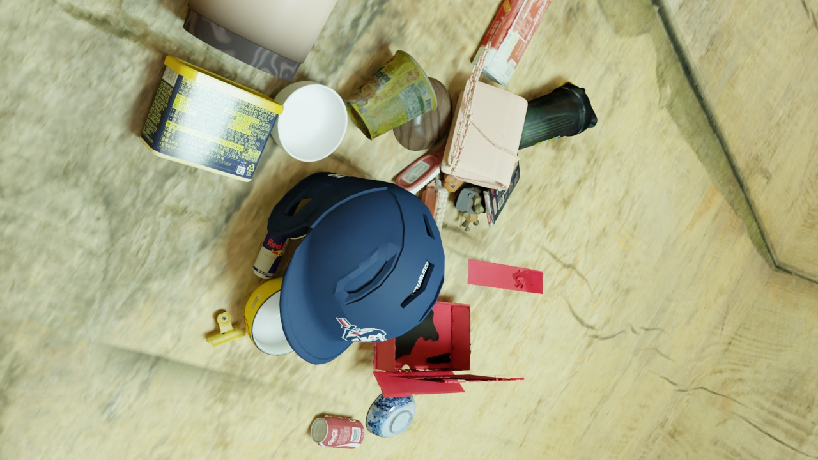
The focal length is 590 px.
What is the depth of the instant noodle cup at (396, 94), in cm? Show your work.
Edges: (350, 116), (428, 77)
Real size ≈ 12.4 cm
Size in pixels = √((428 − 350)² + (116 − 77)²) = 87 px
Distance from the camera = focal length × real size / size in pixels = 590 × 12.4 / 87 = 84.1 cm
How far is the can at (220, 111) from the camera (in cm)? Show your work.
Edges: (153, 100), (265, 147)
Real size ≈ 14.5 cm
Size in pixels = √((265 − 153)² + (147 − 100)²) = 121 px
Distance from the camera = focal length × real size / size in pixels = 590 × 14.5 / 121 = 70.7 cm
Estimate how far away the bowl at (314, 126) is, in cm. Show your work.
Edges: (308, 81), (308, 162)
Real size ≈ 10.9 cm
Size in pixels = 162 − 81 = 81 px
Distance from the camera = focal length × real size / size in pixels = 590 × 10.9 / 81 = 79.4 cm
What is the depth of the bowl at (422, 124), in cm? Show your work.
Edges: (446, 87), (404, 147)
Real size ≈ 11.7 cm
Size in pixels = √((446 − 404)² + (147 − 87)²) = 73 px
Distance from the camera = focal length × real size / size in pixels = 590 × 11.7 / 73 = 94.6 cm
